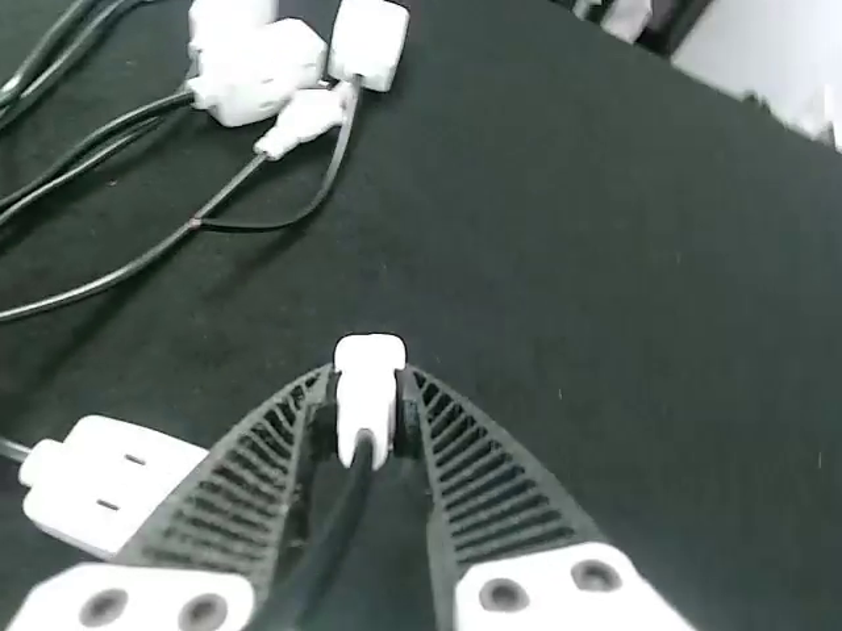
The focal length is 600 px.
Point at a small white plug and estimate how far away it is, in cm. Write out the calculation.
Pixel: (366, 360)
Opposite edges: (337, 401), (395, 401)
Apparent size = 395 - 337 = 58 px
True size: about 1.2 cm
Distance from the camera = focal length * true size / apparent size = 600 * 1.2 / 58 = 12.4 cm
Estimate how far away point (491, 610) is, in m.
0.075
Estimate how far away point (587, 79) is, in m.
0.340
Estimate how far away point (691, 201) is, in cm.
29.8
